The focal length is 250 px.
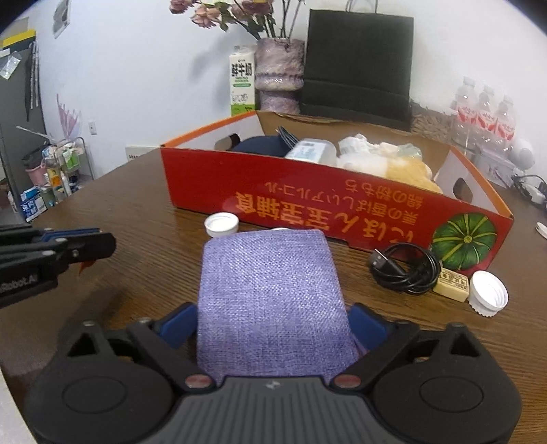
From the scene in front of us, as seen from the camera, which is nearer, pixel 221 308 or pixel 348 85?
pixel 221 308

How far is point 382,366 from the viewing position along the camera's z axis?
0.200 feet

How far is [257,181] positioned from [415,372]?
0.596 ft

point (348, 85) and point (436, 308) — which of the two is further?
point (348, 85)

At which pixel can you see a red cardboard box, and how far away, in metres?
(328,208), 0.197 metres

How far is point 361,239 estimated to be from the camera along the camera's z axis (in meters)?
0.203

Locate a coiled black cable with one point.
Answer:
(405, 268)

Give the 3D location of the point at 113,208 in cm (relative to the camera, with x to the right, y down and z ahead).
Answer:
(-20.7, -4.9, 27.8)

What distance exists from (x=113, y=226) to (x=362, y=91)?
558 mm

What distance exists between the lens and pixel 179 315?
117mm

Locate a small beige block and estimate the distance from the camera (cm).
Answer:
(451, 284), 16.4 cm

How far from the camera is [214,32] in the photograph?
61.3 centimetres

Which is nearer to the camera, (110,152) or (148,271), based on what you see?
(148,271)

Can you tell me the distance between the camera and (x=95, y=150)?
126.3 centimetres

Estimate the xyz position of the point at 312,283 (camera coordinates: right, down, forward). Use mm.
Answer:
(27, 25, 173)

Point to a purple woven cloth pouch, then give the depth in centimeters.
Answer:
(270, 297), 16.6 centimeters

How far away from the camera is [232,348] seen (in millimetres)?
137

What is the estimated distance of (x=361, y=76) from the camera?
459mm

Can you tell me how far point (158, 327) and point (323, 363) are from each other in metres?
0.088

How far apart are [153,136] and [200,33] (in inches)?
20.90

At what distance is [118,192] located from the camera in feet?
1.037
